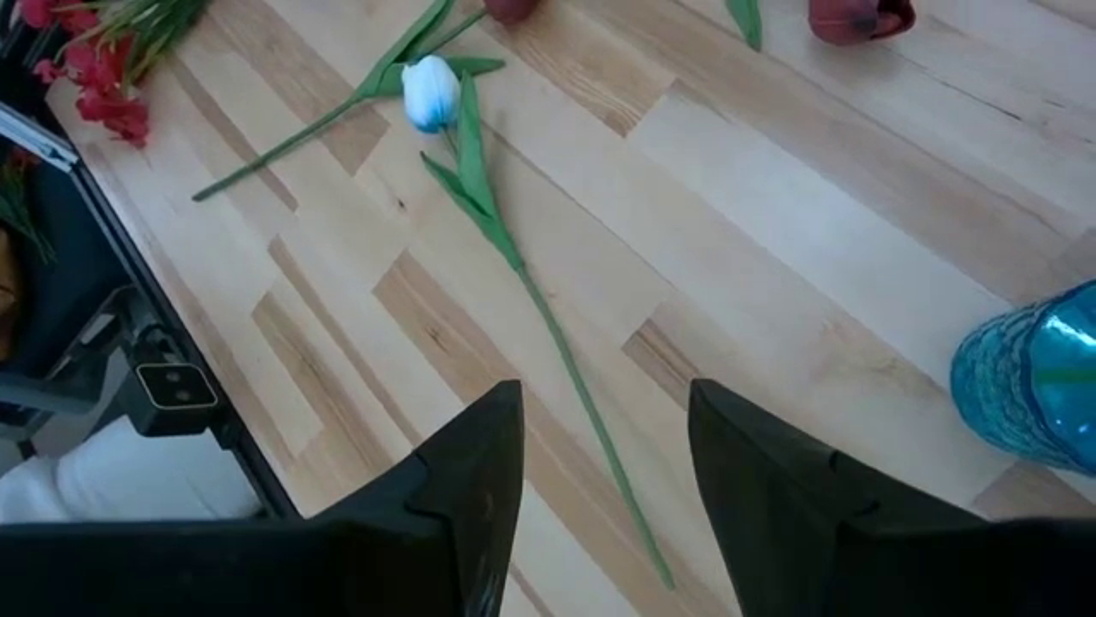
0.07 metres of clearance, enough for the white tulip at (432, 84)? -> Yes
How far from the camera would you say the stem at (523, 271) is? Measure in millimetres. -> Roughly 328 millimetres.
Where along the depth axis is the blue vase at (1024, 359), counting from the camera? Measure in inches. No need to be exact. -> The depth is 7 inches.
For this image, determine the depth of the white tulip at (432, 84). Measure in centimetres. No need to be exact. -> Approximately 34 centimetres.
